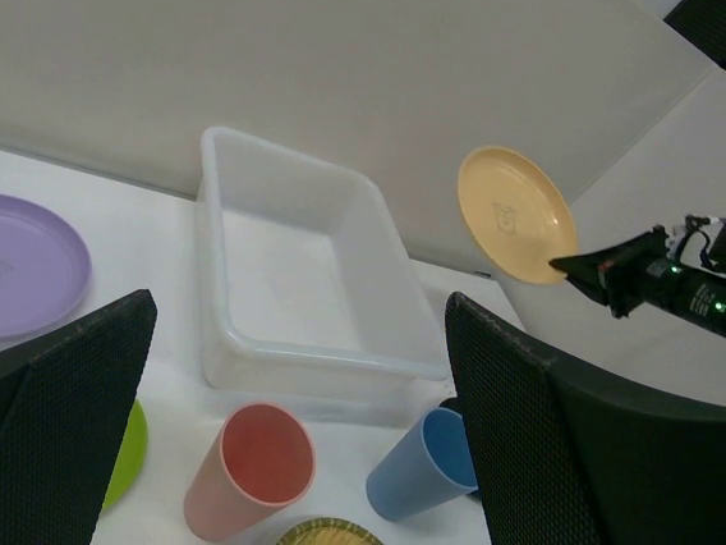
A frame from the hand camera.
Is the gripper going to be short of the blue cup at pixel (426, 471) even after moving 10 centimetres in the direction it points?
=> no
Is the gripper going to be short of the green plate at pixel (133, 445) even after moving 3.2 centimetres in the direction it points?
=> yes
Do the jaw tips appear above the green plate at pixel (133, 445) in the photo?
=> Yes.
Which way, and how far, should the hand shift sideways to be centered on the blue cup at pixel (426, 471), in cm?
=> Best guess: 11.3 centimetres right.
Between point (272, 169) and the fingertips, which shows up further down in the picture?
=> The fingertips are further down in the picture.
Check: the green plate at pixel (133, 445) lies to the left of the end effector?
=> yes
